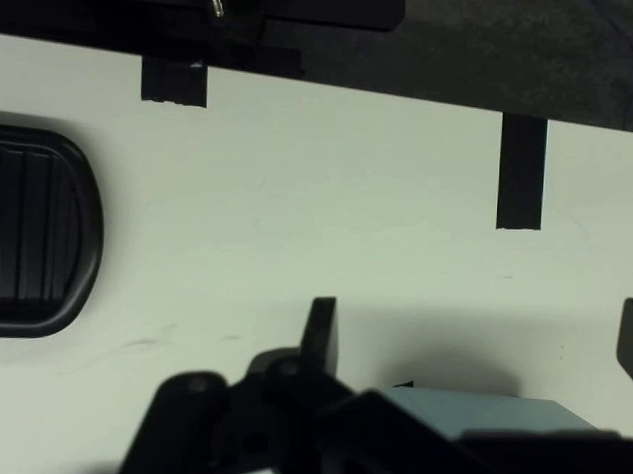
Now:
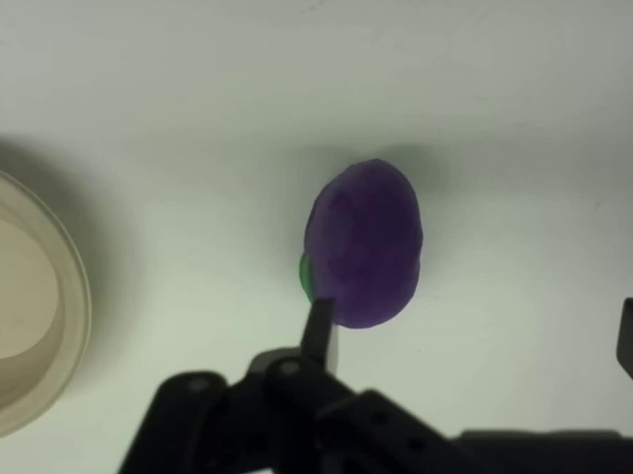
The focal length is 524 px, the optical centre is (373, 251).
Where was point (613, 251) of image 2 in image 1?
out of view
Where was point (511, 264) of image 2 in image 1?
out of view
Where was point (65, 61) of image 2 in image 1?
out of view
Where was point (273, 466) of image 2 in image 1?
on the gripper
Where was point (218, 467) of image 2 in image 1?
on the gripper
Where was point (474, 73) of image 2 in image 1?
hidden
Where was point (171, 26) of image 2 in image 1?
out of view
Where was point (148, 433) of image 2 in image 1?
on the gripper
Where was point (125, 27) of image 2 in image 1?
out of view
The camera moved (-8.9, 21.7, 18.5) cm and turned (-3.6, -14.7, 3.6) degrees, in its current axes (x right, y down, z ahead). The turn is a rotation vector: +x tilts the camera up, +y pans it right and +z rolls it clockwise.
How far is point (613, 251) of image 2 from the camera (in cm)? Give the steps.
Same point in image 1: out of view, so can't triangulate
Depth: about 32.2 cm
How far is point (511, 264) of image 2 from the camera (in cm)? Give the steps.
Same point in image 1: out of view, so can't triangulate
Depth: about 32.1 cm
